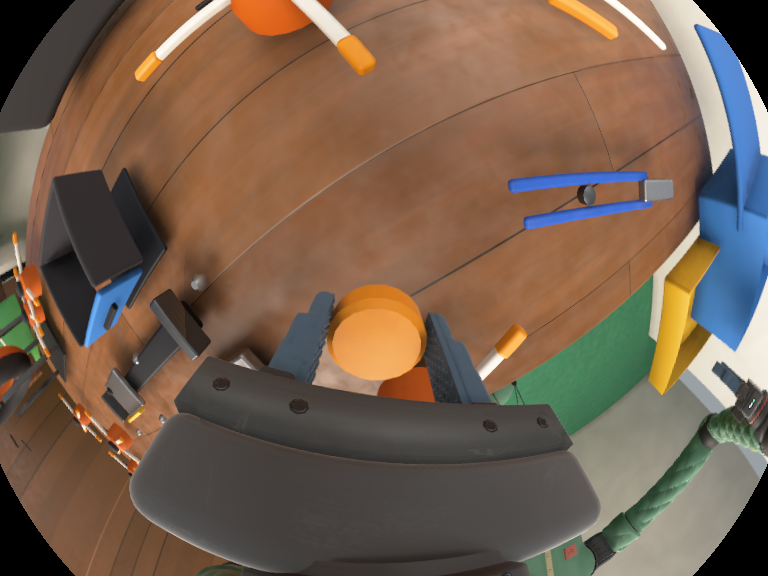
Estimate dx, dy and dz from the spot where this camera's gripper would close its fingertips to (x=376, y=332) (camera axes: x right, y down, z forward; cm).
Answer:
(-0.1, 0.6, -2.1)

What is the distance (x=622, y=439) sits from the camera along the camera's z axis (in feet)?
4.426

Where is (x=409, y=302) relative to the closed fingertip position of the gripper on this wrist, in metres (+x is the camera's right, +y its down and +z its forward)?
(0.017, -0.010, -0.014)

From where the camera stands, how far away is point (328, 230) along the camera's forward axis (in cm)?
24.2

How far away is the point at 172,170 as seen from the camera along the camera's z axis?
20.3 cm

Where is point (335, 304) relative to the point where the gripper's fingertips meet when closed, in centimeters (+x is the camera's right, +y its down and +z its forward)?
(-5.0, 0.1, 12.2)

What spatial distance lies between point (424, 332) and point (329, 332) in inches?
2.01

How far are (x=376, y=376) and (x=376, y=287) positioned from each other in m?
0.052

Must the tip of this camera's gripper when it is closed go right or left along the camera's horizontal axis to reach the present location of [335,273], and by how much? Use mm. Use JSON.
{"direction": "left", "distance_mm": 47}

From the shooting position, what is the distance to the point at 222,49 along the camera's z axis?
151mm

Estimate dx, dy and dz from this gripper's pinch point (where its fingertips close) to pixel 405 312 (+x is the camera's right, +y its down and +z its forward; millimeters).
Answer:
(14, -5, -24)

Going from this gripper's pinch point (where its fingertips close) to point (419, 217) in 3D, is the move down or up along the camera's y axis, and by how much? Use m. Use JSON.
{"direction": "up", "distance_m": 0.086}

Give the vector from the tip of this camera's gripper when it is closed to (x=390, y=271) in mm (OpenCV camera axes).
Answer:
(10, -34, 109)

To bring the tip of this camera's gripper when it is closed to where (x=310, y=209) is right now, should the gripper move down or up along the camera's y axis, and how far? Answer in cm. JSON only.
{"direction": "up", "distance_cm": 9.4}

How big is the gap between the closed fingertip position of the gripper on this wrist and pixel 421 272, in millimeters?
123

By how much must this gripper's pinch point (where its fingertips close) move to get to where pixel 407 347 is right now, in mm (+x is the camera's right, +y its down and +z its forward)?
(16, 15, -17)

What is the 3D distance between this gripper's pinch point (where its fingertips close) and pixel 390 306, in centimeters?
2.7

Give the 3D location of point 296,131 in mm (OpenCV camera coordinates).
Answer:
(-84, -150, 202)

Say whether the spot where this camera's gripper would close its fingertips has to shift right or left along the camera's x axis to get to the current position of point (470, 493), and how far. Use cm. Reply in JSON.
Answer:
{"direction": "right", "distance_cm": 2.1}

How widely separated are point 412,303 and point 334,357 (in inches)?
2.10
